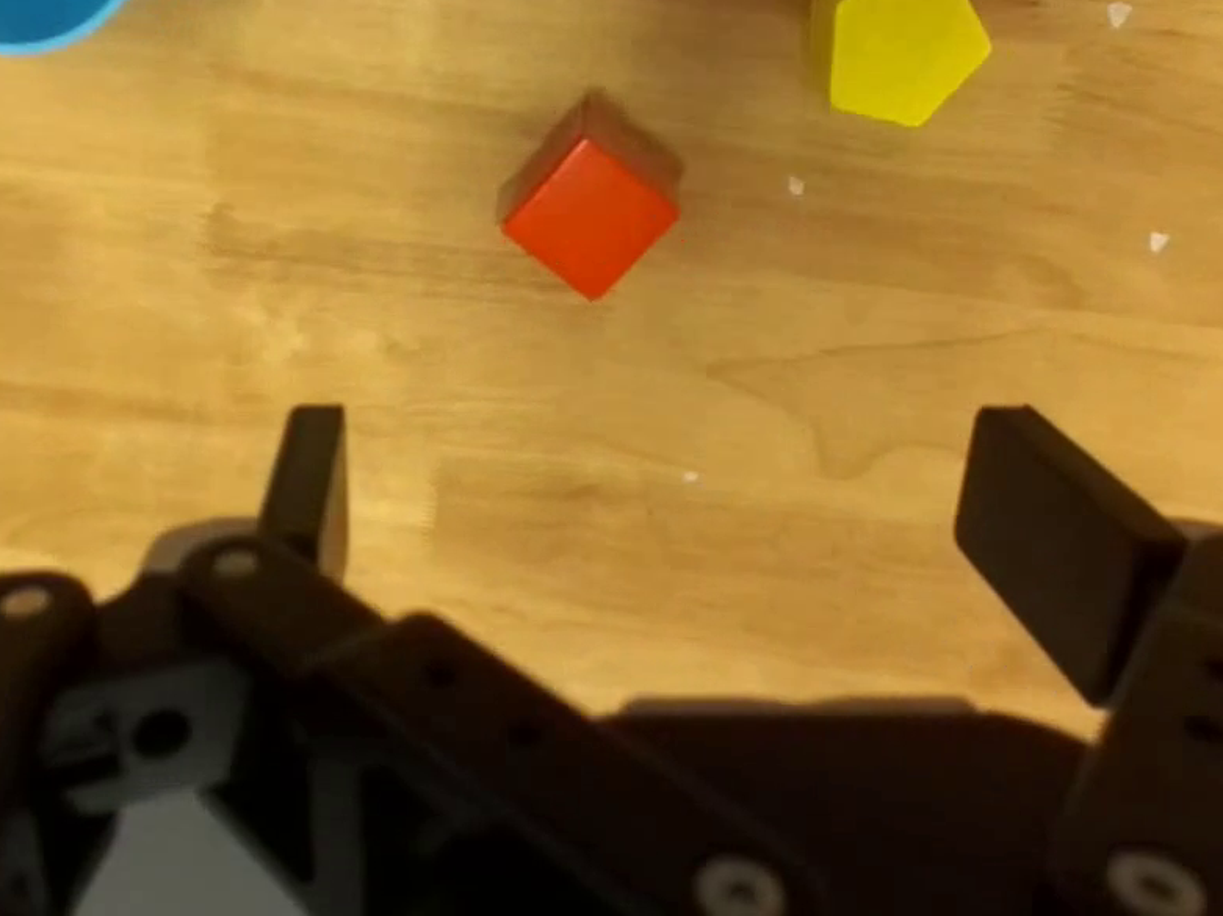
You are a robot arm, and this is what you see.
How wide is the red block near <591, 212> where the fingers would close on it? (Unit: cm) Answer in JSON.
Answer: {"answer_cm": 4.2}
